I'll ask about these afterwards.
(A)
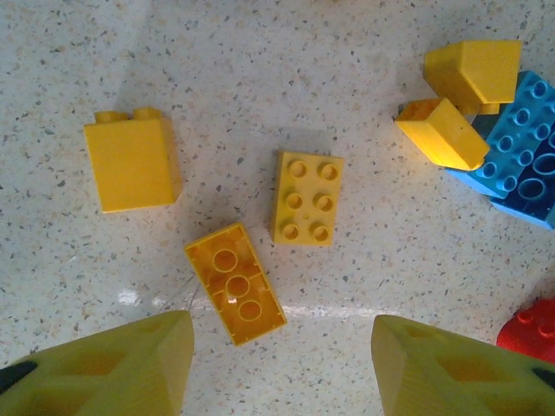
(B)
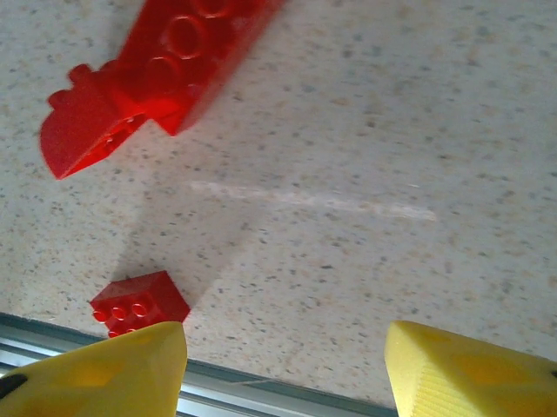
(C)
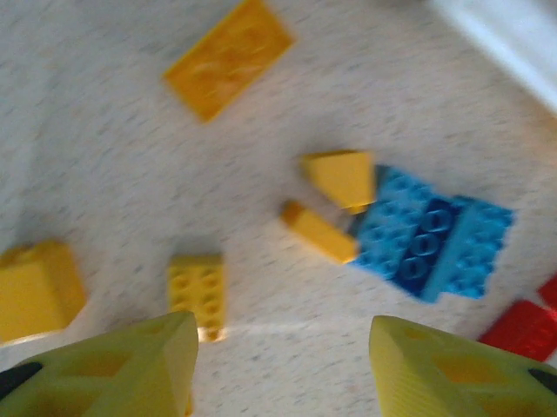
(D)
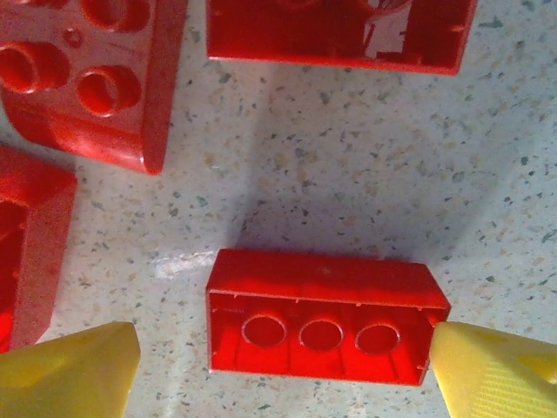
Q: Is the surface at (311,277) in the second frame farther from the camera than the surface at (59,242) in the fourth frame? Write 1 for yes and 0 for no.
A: 1
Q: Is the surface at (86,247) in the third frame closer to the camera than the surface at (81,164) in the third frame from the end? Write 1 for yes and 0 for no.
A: 0
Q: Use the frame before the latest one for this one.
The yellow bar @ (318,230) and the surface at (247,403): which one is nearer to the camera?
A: yellow bar @ (318,230)
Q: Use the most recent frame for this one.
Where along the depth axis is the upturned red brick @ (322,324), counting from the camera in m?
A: 0.100
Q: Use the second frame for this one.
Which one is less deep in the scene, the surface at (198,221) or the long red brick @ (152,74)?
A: long red brick @ (152,74)
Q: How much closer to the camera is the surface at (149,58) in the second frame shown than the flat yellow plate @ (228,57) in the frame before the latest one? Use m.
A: 0.050
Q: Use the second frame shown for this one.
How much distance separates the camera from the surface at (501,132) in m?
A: 0.121
